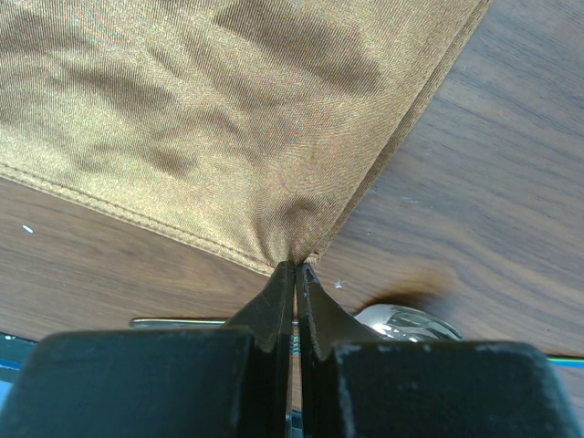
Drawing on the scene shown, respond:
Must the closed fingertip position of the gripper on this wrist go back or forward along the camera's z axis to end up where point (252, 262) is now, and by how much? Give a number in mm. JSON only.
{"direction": "forward", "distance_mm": 27}

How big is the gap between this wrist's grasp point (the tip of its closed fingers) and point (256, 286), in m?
0.057

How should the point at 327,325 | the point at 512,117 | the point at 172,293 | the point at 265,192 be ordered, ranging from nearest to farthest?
the point at 327,325 → the point at 512,117 → the point at 265,192 → the point at 172,293

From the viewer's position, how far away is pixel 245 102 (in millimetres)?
120

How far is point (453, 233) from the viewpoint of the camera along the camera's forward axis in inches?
6.08

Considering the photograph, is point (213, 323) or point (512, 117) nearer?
point (512, 117)

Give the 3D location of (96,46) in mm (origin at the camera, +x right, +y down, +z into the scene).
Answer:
(-64, -56, 112)

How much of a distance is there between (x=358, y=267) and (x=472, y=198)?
6.3cm

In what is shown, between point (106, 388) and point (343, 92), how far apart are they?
105 millimetres

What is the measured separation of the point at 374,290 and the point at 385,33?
127 millimetres

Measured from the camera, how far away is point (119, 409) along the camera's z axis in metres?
0.030

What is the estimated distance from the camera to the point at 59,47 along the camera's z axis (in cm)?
11.4

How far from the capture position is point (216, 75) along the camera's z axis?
11.5 centimetres

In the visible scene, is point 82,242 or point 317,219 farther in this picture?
point 82,242

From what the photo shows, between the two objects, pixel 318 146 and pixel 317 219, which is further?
pixel 317 219

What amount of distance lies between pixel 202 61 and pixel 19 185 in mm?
114

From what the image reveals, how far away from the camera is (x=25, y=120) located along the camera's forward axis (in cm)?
13.2

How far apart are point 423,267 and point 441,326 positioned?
0.033m

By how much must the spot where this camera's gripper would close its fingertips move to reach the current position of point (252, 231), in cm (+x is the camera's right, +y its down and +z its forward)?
(-2.0, -1.5, 1.1)

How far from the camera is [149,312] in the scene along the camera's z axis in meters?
0.234

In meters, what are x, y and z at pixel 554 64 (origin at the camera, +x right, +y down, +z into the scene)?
(0.074, -0.046, 0.102)

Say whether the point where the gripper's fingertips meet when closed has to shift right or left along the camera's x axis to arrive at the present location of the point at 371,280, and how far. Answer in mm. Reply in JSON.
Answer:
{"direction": "right", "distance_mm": 39}

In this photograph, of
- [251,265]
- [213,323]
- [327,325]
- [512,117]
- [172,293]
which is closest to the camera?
[327,325]

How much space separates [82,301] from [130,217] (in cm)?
10.8

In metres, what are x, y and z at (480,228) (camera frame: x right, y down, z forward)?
(0.077, 0.002, 0.151)

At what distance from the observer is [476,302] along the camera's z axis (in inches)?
7.43

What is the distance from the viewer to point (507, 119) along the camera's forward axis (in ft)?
0.380
